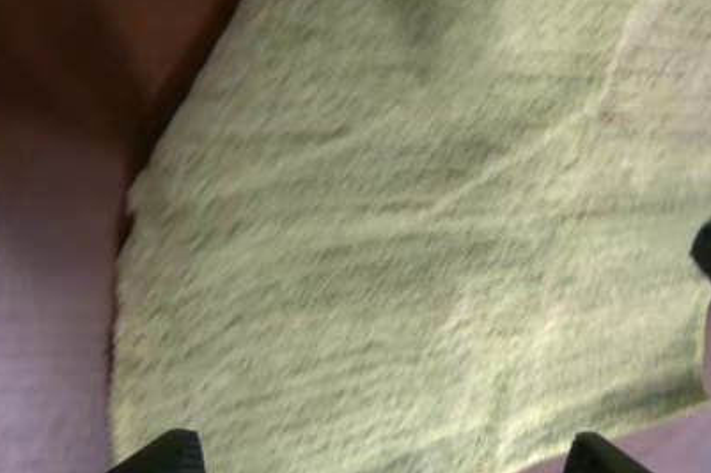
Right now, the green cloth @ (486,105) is 11 centimeters from the gripper tips.
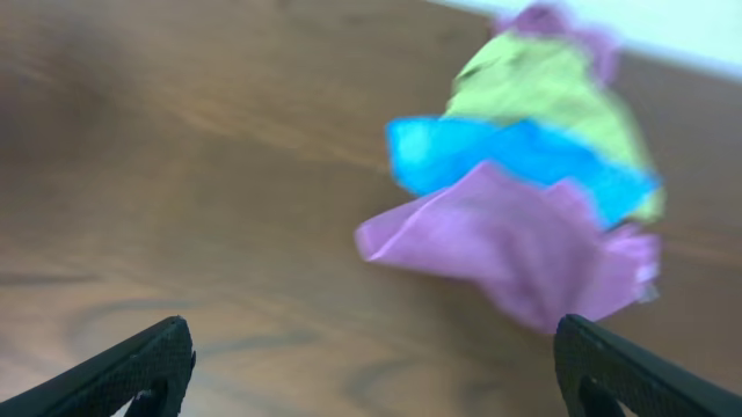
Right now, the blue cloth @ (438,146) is 36 centimeters from the gripper tips.
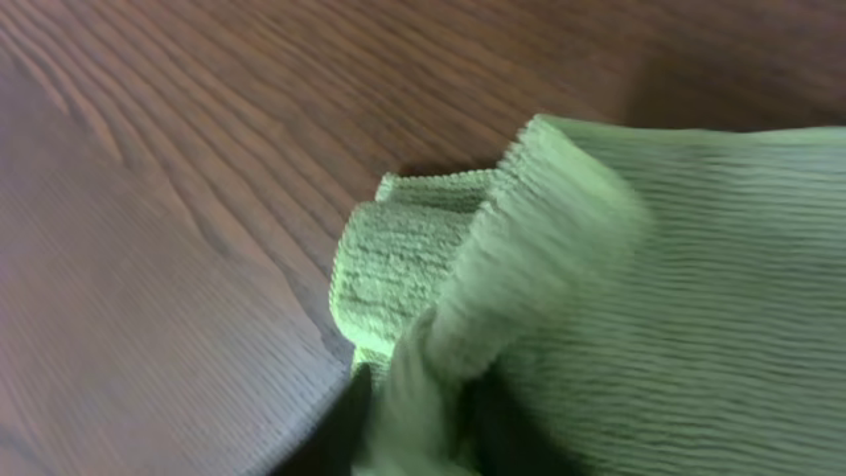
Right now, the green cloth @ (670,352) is 7 centimeters from the gripper tips.
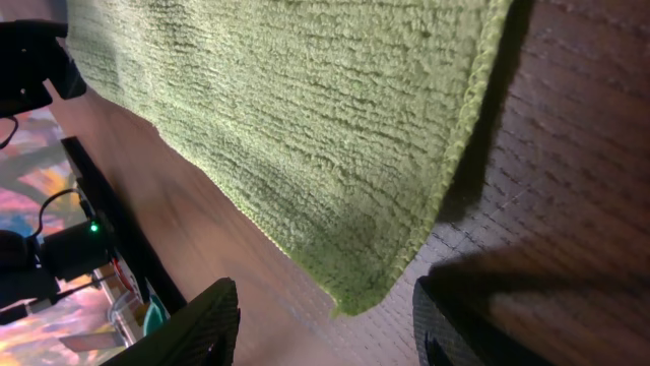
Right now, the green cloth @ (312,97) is 6 centimeters from the gripper tips.
